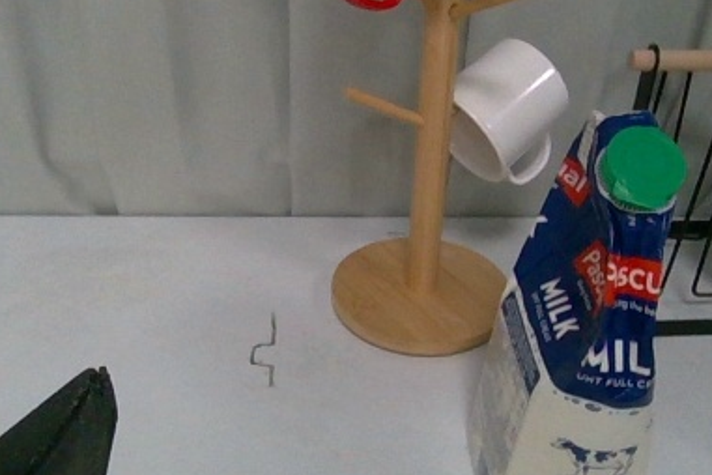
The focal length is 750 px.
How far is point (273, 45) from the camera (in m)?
0.52
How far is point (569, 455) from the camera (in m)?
0.31
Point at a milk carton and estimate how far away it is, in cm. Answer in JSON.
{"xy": [559, 417], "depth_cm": 30.2}
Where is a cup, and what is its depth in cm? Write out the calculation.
Location: (511, 94)
Edges: (482, 178), (528, 44)
Apparent span = √((528 − 482)² + (178 − 44)²) = 142 px
True span ≈ 8.9 cm
Distance = focal length × true span ÷ apparent span = 750 × 8.9 ÷ 142 = 47.0 cm
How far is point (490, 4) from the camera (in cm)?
39.3
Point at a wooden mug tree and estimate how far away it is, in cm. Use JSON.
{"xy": [419, 292], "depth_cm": 50.9}
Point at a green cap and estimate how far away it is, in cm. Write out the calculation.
Location: (643, 165)
Edges: (613, 139), (671, 197)
Apparent span = √((671 − 613)² + (197 − 139)²) = 82 px
True span ≈ 2.9 cm
Distance = focal length × true span ÷ apparent span = 750 × 2.9 ÷ 82 = 26.5 cm
